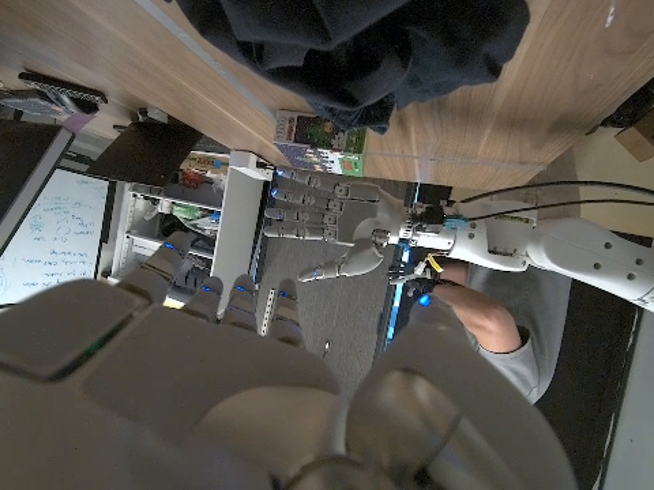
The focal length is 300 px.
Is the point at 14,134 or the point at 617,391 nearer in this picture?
the point at 14,134

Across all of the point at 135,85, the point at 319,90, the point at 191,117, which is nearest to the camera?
the point at 319,90

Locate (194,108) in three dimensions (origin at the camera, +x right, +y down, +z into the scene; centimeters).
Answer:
(-26.5, -25.0, 57.9)

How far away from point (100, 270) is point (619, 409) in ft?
9.97

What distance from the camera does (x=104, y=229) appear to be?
187.0 centimetres

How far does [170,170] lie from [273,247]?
1532 millimetres

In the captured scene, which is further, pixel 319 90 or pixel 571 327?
pixel 571 327

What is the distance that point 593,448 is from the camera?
1.65 m

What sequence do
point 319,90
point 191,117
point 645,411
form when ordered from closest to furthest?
point 319,90 → point 191,117 → point 645,411

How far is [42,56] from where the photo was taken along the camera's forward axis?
487mm

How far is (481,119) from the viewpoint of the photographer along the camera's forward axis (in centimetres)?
42.6

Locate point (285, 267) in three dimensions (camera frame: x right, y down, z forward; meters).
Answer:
(-0.315, 0.154, 2.194)

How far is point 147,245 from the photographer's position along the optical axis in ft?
6.76

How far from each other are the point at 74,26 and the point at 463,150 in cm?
59.8

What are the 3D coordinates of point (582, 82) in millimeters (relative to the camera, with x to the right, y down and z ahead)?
(241, -143, 318)

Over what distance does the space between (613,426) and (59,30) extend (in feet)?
8.04

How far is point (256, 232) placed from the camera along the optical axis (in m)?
2.17

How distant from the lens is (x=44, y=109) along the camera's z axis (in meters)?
0.84

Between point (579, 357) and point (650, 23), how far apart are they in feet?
6.19

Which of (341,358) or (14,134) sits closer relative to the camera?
(14,134)

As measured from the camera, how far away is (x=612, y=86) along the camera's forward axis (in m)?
0.32

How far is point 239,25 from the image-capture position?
124 millimetres

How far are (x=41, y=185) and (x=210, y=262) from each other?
1.59 metres
